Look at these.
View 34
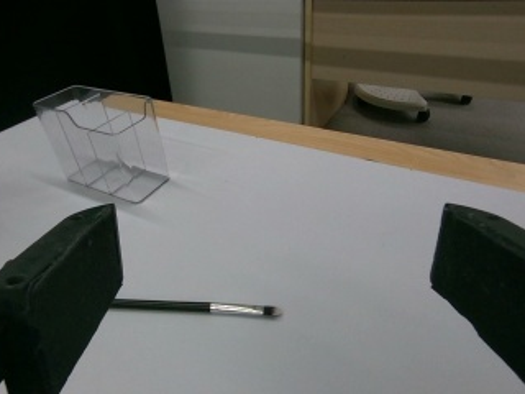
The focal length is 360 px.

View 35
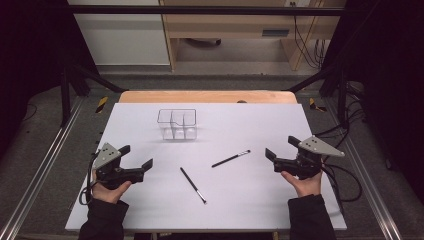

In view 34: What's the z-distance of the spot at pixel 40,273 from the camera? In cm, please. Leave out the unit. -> 6
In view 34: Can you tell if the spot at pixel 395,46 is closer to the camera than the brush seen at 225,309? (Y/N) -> N
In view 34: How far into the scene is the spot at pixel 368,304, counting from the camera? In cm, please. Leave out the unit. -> 27
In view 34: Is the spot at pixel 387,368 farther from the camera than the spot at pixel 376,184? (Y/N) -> N
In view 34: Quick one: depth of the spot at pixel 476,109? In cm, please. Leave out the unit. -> 191
